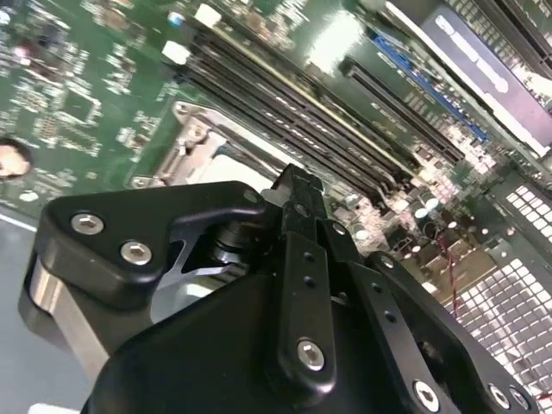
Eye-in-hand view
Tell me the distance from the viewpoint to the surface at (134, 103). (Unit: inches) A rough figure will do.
7 inches
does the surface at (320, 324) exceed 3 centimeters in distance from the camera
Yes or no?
yes
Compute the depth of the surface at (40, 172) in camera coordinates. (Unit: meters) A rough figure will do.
0.20 meters
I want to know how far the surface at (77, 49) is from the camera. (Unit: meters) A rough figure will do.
0.16 meters
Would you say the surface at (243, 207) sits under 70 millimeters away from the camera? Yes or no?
no
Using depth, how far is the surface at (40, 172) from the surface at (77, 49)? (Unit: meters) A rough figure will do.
0.08 meters
